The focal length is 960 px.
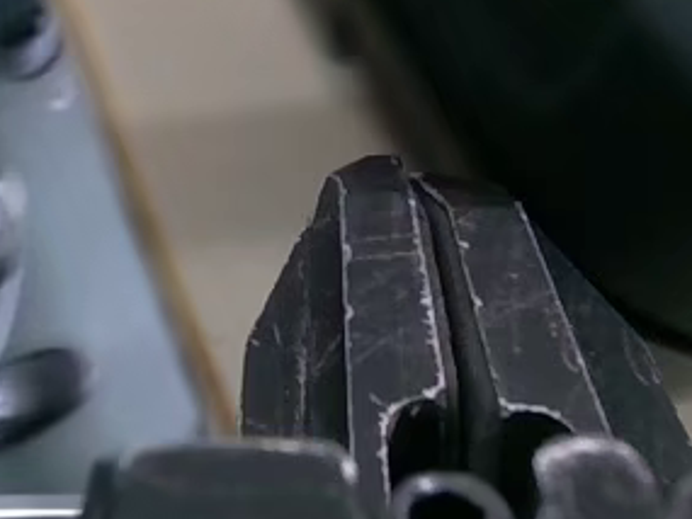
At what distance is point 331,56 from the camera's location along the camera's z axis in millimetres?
147

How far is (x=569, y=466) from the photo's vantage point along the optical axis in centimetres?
5.6

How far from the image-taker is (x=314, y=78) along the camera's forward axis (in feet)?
0.476

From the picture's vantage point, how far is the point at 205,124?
14.0 cm

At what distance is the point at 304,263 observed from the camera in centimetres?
7.7

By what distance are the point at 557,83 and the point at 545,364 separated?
0.038 metres

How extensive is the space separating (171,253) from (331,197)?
0.164 ft

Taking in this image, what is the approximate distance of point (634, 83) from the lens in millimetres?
86

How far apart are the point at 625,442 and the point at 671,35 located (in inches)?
1.51

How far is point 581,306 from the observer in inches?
2.91

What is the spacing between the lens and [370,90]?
14.5 cm

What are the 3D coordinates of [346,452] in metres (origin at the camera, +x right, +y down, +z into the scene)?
(0.000, 0.012, 0.061)

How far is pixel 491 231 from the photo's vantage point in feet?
0.275

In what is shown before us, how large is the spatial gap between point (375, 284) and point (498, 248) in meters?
0.014

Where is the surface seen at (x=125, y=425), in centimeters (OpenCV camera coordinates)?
(-19.2, 14.4, 85.1)

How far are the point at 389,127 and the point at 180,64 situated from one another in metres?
0.033

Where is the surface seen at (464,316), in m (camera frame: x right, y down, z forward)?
(0.009, 0.004, 0.071)
